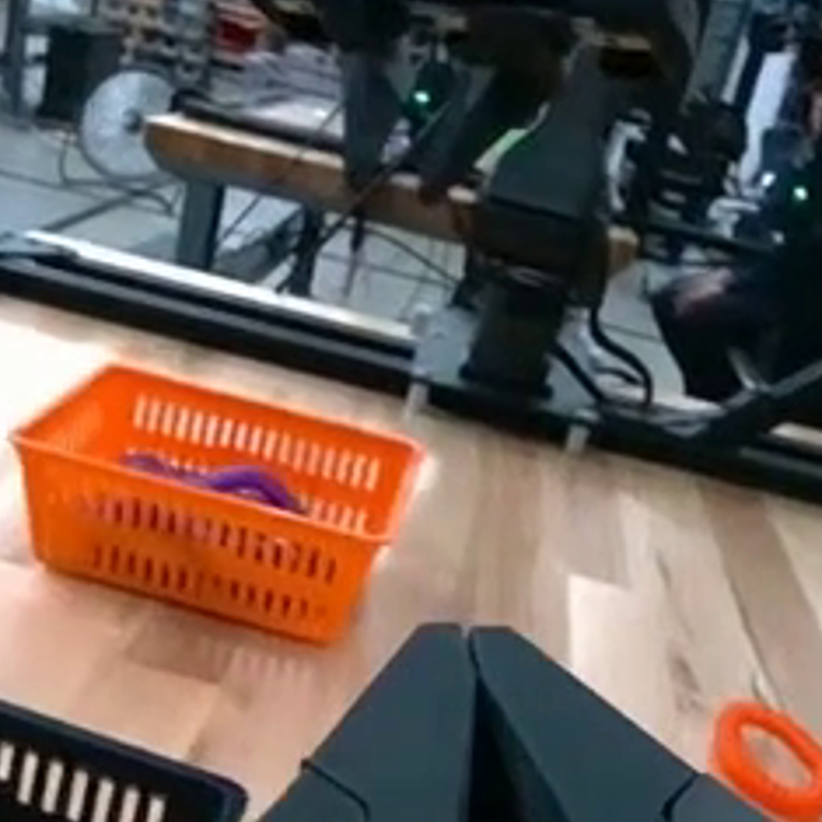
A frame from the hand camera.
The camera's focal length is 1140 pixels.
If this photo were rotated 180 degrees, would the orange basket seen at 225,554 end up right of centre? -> yes
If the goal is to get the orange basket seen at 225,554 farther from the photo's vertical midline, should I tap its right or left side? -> right
